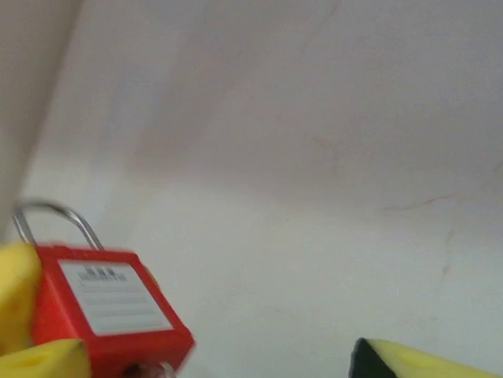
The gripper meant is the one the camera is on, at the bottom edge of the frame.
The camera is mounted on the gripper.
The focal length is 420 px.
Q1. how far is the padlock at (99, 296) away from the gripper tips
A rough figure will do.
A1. ~0.04 m

